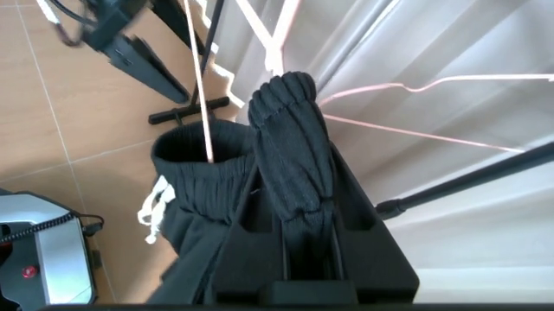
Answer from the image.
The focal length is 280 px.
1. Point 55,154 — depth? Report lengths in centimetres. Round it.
105 cm
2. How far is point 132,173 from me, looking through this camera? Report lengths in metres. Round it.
1.12 m
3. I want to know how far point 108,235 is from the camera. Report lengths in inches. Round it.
40 in
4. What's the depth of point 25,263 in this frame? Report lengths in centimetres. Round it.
73 cm
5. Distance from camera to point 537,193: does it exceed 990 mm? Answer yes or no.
No
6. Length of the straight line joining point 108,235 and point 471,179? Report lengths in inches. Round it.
44 in
